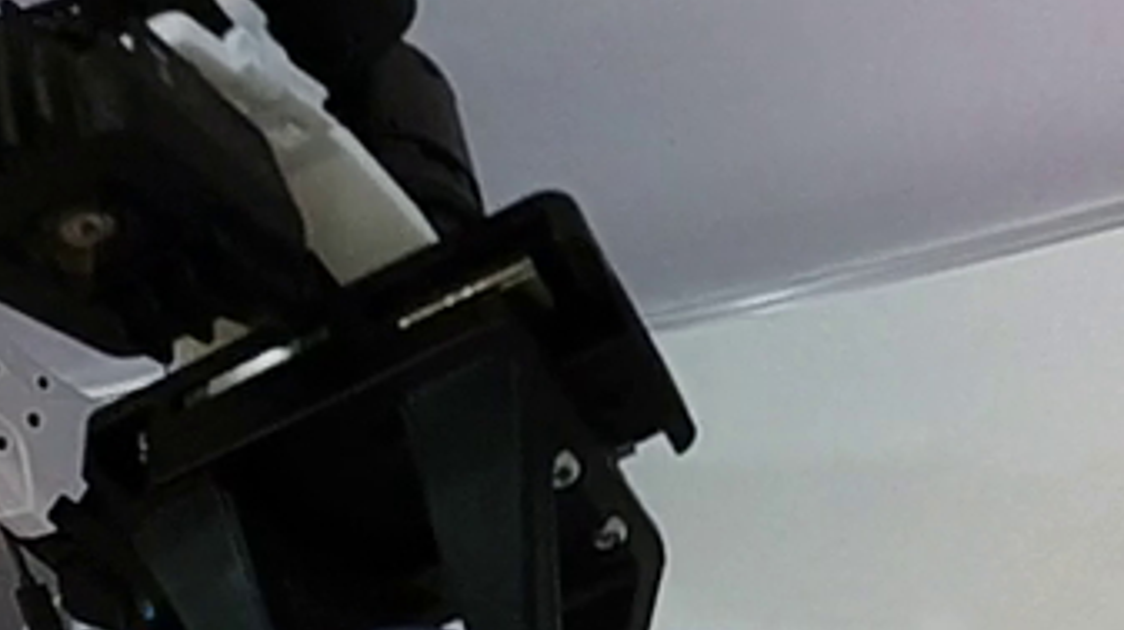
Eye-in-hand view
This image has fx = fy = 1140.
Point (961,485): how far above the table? It's 0.0 inches up.
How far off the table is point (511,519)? Its height is 14.5 inches.
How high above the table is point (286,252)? Its height is 15.9 inches.
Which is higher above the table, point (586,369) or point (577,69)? Point (586,369) is higher.
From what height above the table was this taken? It's 19.5 inches up.
